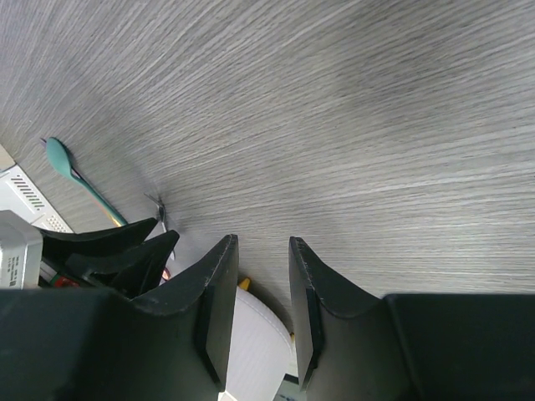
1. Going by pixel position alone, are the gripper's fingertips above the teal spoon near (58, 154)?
No.
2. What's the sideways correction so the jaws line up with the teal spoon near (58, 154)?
Left by 226 millimetres.
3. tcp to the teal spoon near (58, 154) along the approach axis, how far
Roughly 180 millimetres.
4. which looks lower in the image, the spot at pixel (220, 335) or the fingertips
The spot at pixel (220, 335).
